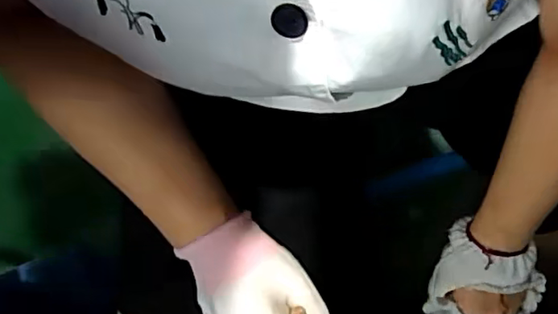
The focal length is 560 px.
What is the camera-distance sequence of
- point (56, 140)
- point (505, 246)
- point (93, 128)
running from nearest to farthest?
point (93, 128) < point (505, 246) < point (56, 140)

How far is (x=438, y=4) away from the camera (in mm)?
251

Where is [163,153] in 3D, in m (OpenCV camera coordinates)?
(-0.073, -0.001, 0.398)

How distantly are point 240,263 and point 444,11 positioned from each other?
0.726 feet

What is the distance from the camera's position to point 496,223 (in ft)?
1.413

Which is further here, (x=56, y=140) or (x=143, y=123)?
(x=56, y=140)

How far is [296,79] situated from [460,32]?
0.278 ft

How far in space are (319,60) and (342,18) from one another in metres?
0.024

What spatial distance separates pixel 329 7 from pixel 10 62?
21.3 cm

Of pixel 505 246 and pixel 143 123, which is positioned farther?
pixel 505 246

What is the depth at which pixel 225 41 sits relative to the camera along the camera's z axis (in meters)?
0.278

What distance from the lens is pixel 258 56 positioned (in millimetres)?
281

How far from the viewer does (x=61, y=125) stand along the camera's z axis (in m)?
0.393

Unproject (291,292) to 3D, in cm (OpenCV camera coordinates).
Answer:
(1.1, 9.6, 39.3)

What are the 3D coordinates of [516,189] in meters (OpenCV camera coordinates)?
(0.178, 0.024, 0.392)

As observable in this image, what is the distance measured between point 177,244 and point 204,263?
24 mm

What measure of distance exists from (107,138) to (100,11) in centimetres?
12.7

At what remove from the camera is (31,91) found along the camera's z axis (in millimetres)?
385

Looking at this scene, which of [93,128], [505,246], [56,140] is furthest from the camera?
[56,140]

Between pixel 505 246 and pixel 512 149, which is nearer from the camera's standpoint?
pixel 512 149

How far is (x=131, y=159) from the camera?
15.49 inches

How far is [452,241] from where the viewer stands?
478 millimetres

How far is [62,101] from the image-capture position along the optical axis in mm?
385
